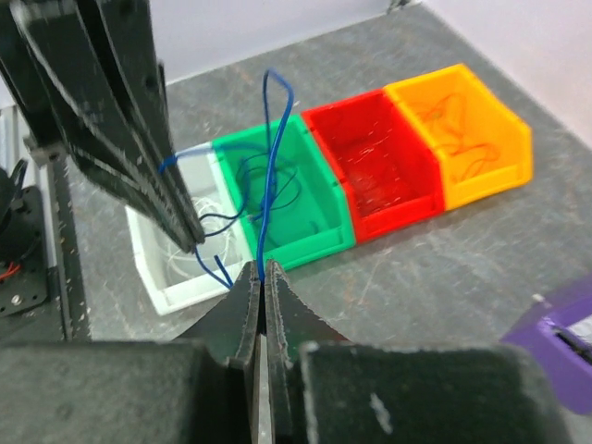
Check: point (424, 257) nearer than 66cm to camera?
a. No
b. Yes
b
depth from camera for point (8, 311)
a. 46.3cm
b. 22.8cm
a
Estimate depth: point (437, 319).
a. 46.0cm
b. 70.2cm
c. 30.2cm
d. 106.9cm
a
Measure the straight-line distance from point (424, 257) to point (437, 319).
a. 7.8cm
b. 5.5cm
a
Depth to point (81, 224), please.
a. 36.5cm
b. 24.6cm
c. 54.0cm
c
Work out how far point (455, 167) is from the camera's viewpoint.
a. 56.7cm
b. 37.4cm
a
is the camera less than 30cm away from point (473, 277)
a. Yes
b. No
b
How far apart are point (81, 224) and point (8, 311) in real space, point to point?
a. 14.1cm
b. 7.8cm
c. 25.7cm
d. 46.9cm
a
